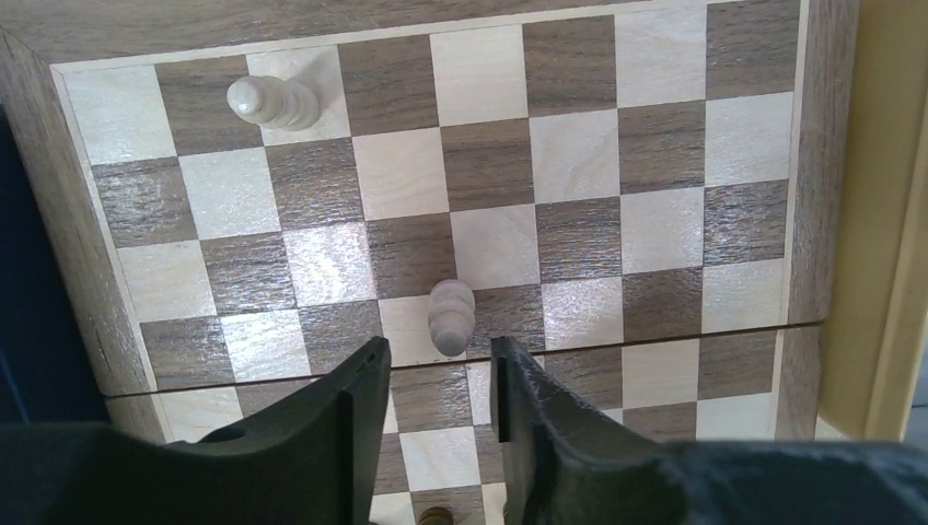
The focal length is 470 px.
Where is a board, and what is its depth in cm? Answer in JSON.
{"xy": [656, 231], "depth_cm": 17.2}
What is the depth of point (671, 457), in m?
0.033
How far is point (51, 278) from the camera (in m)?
0.170
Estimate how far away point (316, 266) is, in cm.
17.3
